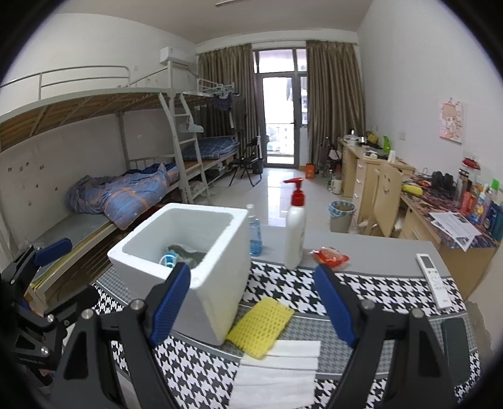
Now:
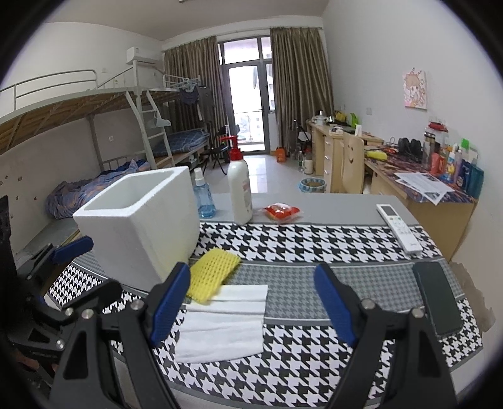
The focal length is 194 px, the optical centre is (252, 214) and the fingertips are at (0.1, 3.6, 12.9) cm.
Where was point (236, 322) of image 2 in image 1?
[289, 378]
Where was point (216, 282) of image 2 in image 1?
[272, 338]
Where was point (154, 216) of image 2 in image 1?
[218, 277]
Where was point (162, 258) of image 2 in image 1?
[219, 316]
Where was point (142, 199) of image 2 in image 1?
[205, 261]
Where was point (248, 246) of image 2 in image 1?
[300, 296]
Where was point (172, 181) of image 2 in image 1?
[235, 233]
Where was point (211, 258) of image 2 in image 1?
[265, 309]
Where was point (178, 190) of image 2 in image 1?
[239, 242]
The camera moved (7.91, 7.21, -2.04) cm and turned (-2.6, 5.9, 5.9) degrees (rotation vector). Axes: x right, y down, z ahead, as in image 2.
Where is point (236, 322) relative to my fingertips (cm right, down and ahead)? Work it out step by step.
Match in image 1: (289, 378)
Lens distortion: too large to triangulate
Depth ~ 23.7 cm
Right of the camera ~ -2.2 cm
Down from the camera ~ 15.0 cm
Offset = (right, down, depth) - fingertips = (-2.2, 15.0, 23.7) - (0.1, 3.6, 12.9) = (-2.3, 11.4, 10.8) cm
Between the fingers? no
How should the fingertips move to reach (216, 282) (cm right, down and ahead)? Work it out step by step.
Match in image 1: (272, 338)
Lens distortion: too large to triangulate
Depth ~ 28.6 cm
Right of the camera ~ -5.7 cm
Down from the camera ~ 10.7 cm
Offset = (right, down, depth) - fingertips = (-5.7, 10.7, 28.6) - (0.1, 3.6, 12.9) = (-5.8, 7.1, 15.7) cm
Between the fingers? no
